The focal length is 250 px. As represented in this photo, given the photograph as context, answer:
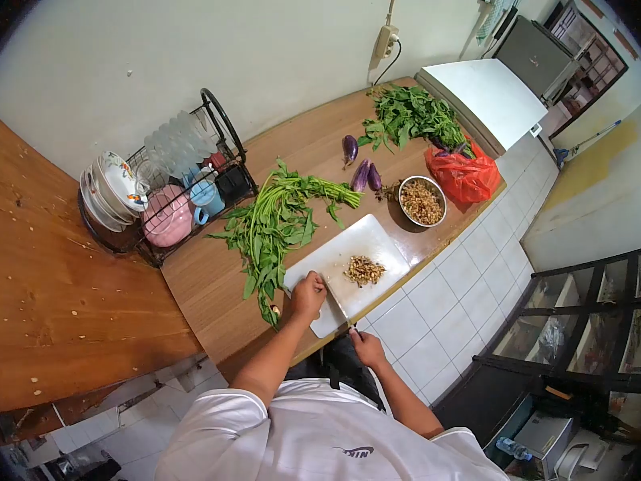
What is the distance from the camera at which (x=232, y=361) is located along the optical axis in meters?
0.653

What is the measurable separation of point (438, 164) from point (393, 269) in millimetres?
446

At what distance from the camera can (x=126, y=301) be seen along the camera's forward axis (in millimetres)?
447

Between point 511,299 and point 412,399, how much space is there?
5.778 feet

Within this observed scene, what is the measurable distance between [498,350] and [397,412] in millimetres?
1476

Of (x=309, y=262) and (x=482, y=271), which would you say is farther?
(x=482, y=271)

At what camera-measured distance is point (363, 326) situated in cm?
142.1

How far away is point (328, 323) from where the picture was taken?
71.3 centimetres

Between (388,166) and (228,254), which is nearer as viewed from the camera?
(228,254)

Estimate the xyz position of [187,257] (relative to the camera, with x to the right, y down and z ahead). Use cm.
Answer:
(-43.8, 5.0, 72.7)

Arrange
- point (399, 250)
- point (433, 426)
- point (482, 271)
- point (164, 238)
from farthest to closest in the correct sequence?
point (482, 271)
point (399, 250)
point (164, 238)
point (433, 426)

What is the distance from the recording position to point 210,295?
0.699 meters

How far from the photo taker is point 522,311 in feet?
4.635

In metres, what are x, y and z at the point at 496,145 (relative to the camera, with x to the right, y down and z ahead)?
(0.789, -0.442, 0.841)

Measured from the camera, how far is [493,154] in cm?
88.0

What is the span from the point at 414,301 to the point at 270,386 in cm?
127.6

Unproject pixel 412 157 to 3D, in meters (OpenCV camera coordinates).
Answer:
(0.355, -0.322, 0.870)

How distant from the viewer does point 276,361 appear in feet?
1.500

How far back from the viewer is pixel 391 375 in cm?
50.3

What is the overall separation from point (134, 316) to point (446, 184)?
3.536ft

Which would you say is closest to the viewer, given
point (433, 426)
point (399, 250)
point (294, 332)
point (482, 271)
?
point (433, 426)

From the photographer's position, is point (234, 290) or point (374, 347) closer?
point (374, 347)

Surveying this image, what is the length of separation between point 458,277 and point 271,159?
4.820 feet
